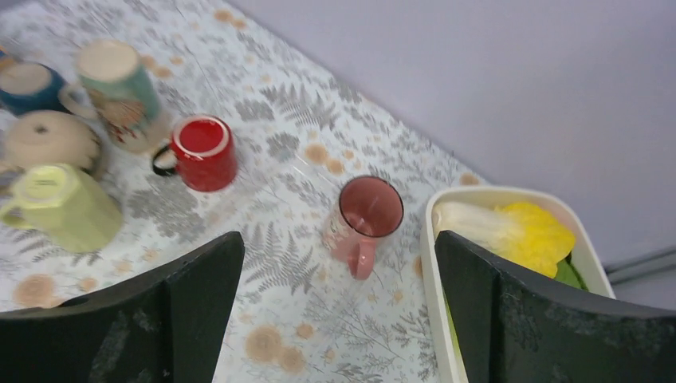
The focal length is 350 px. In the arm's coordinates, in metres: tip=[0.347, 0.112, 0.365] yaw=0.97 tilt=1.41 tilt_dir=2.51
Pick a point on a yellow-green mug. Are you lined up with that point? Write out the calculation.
Yellow-green mug: pixel (62, 203)
Spot straight below the gripper: (286, 344)
Offset right in the image ≈ -0.260 m
Offset up in the image ≈ 0.121 m
Image right, in the arm's axes = (cos(yaw), sin(yaw)) = (cos(0.97), sin(0.97)) = (0.565, 0.825)
Image up, in the arm's axes = (-sin(yaw), cos(yaw)) = (-0.825, 0.565)
Move = offset right * image right + offset up * image up = -0.260 * (0.565, 0.825) + 0.121 * (-0.825, 0.565) = (-0.247, -0.146) m
Target = tip + move = (0.347, 0.112) + (-0.247, -0.146) = (0.100, -0.034) m
Distance to move = sqrt((-0.247)^2 + (-0.146)^2) = 0.287 m
Lined up (within 0.02 m)? 0.287 >= 0.02, so no
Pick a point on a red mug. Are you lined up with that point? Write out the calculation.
Red mug: pixel (200, 145)
Spot straight below the gripper: (286, 344)
Offset right in the image ≈ -0.142 m
Offset up in the image ≈ 0.235 m
Image right, in the arm's axes = (cos(yaw), sin(yaw)) = (cos(0.97), sin(0.97)) = (0.565, 0.825)
Image up, in the arm's axes = (-sin(yaw), cos(yaw)) = (-0.825, 0.565)
Move = offset right * image right + offset up * image up = -0.142 * (0.565, 0.825) + 0.235 * (-0.825, 0.565) = (-0.274, 0.016) m
Target = tip + move = (0.347, 0.112) + (-0.274, 0.016) = (0.073, 0.128) m
Distance to move = sqrt((-0.274)^2 + 0.016^2) = 0.274 m
Lined up (within 0.02 m)? 0.274 >= 0.02, so no
